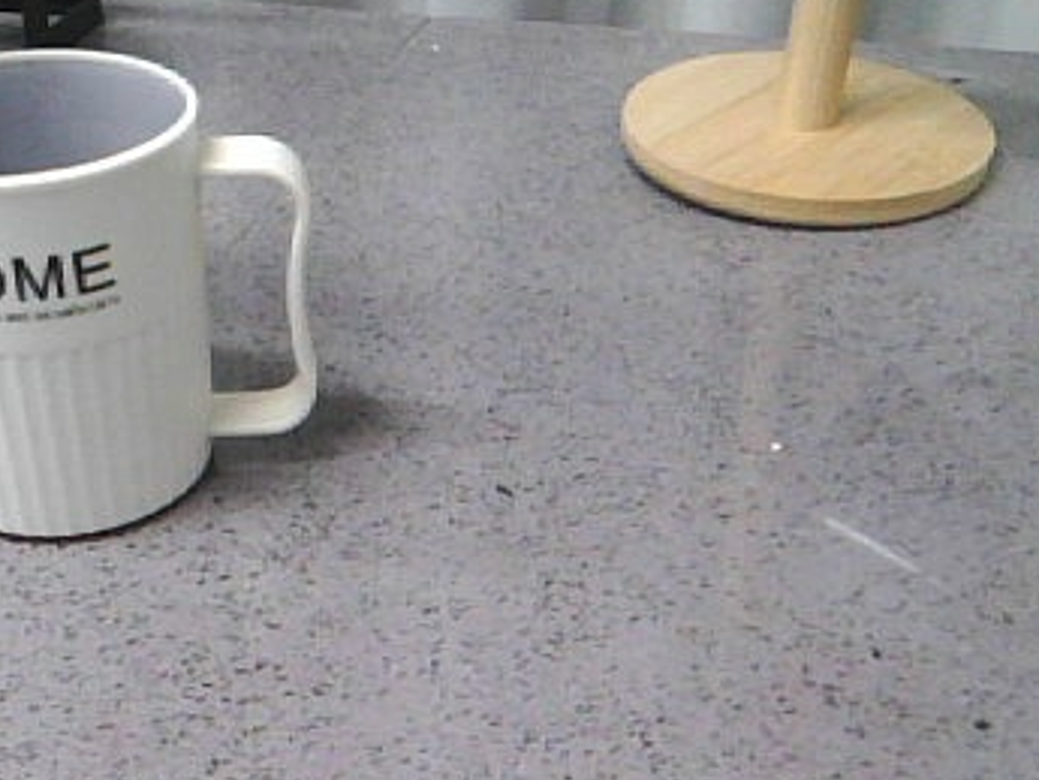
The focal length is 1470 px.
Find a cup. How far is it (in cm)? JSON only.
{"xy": [25, 185], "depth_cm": 28.8}
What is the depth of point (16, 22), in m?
0.685
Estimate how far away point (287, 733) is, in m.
0.304
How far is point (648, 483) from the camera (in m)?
0.370
